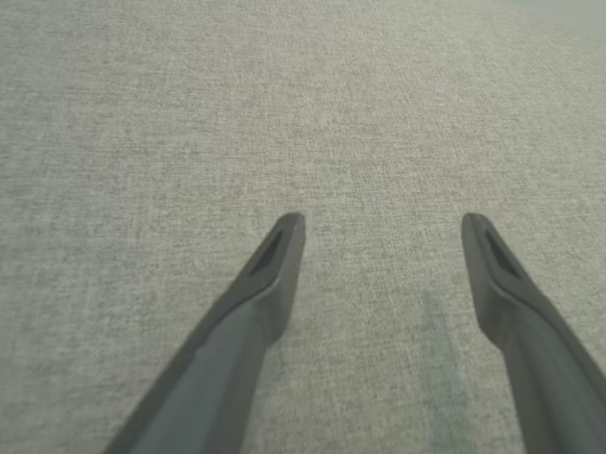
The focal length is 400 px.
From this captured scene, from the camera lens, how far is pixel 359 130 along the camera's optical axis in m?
0.162

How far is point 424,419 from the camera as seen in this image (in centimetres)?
10.2

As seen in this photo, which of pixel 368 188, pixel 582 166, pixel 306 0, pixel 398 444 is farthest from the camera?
pixel 306 0

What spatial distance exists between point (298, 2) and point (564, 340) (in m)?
0.236

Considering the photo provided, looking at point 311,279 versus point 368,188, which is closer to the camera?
point 311,279

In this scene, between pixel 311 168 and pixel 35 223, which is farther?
pixel 311 168

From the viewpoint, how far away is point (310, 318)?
11.4cm

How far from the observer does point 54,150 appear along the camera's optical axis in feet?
0.456

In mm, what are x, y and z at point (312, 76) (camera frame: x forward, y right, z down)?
(182, 5, -72)

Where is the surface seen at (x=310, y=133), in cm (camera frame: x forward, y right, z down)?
(15.7, 0.3, -3.8)

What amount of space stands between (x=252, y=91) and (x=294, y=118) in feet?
0.078

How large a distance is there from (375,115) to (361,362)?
10.8 centimetres

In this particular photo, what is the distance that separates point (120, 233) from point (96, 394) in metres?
0.044

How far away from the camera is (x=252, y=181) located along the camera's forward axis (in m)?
0.140

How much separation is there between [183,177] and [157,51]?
0.254 ft

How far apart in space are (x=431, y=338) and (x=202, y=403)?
72 millimetres

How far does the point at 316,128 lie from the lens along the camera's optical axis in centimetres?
16.0

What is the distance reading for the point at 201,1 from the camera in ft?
0.704

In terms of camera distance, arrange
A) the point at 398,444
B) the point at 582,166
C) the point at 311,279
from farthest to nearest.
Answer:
the point at 582,166 > the point at 311,279 > the point at 398,444

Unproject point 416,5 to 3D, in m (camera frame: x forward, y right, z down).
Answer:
(0.263, 0.082, -0.162)

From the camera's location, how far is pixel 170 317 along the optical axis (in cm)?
11.2

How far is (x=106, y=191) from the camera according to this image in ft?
0.433

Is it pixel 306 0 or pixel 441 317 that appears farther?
pixel 306 0
